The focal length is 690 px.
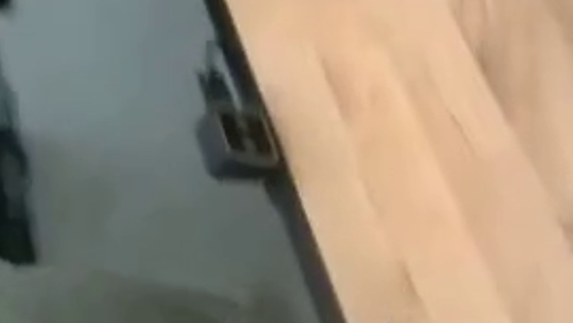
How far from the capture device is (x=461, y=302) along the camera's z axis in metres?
0.391

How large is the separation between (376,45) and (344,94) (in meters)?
0.037

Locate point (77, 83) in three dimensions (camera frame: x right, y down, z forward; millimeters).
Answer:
(-660, -240, 2174)

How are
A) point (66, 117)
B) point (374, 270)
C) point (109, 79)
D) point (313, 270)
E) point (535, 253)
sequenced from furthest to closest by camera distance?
point (66, 117) → point (109, 79) → point (313, 270) → point (374, 270) → point (535, 253)

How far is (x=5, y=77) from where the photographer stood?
8.381 ft

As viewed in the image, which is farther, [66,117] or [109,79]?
[66,117]

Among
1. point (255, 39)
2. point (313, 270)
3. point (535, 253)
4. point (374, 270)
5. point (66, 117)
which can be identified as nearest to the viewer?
point (535, 253)

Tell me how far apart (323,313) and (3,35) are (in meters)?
2.463

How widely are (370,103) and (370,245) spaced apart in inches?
3.58

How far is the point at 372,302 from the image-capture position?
0.433 m

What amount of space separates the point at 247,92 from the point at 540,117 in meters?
0.229

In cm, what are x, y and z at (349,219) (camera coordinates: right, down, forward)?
(4.1, 3.9, 45.2)

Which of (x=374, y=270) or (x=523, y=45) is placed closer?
(x=523, y=45)

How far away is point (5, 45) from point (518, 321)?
255.0 cm

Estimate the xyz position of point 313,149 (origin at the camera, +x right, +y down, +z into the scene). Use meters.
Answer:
(0.018, -0.007, 0.480)

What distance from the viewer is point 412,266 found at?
1.364 feet

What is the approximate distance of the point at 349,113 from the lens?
462 mm

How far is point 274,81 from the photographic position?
0.513 m

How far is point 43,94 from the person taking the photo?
2327 mm

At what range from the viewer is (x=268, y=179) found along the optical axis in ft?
1.641

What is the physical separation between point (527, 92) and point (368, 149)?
106mm

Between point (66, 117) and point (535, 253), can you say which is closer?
point (535, 253)

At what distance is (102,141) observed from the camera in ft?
6.690
